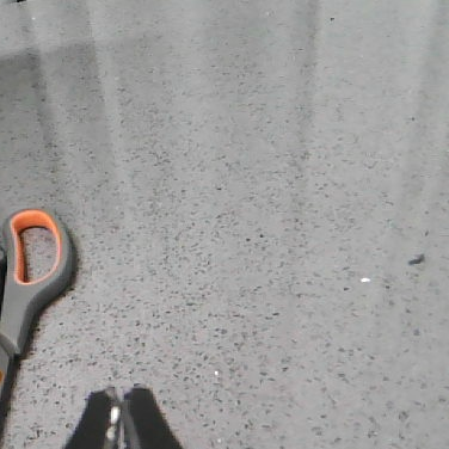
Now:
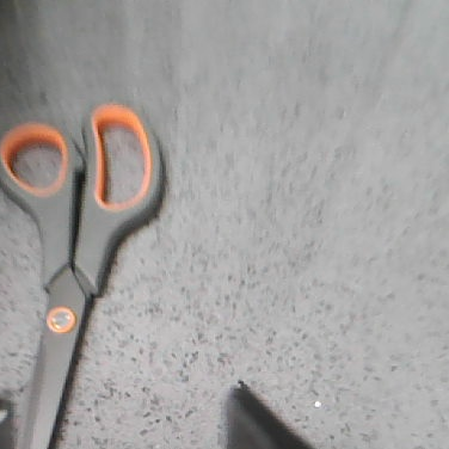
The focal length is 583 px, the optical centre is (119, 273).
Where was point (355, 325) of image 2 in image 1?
[247, 341]
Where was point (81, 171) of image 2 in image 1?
[3, 262]
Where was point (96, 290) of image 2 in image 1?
[19, 351]
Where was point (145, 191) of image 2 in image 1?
[57, 266]
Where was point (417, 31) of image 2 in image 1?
[274, 124]
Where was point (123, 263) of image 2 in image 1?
[44, 328]
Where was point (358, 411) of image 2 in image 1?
[258, 408]
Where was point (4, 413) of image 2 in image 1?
on the gripper
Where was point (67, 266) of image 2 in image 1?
out of view
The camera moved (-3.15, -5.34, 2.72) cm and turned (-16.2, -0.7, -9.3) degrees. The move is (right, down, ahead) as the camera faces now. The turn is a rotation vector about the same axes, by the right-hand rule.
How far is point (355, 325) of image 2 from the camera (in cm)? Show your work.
In image 1: (247, 341)
Lens distortion: small
Corrected for the turn = (247, 341) rotated by (16.2, 0.7, 9.3) degrees = (256, 196)
Disparity in y = 196 − 325 = -129 px
Pixels from centre = 196 − 273 = -77 px
Depth = (focal length × move down − pixels from centre × move ahead) ÷ disparity = (583 × (-5.34) − (-77) × 2.72) ÷ (-129) = (-3113.22 − (-209.44)) ÷ (-129) = -2903.78 ÷ (-129) = 22.5 cm
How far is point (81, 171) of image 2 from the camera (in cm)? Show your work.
In image 1: (3, 262)
Lens distortion: small
Corrected for the turn = (3, 262) rotated by (16.2, 0.7, 9.3) degrees = (22, 73)
Disparity in y = 73 − 171 = -98 px
Pixels from centre = 73 − 273 = -200 px
Depth = (focal length × move down − pixels from centre × move ahead) ÷ disparity = (583 × (-5.34) − (-200) × 2.72) ÷ (-98) = (-3113.22 − (-544)) ÷ (-98) = -2569.22 ÷ (-98) = 26.2 cm
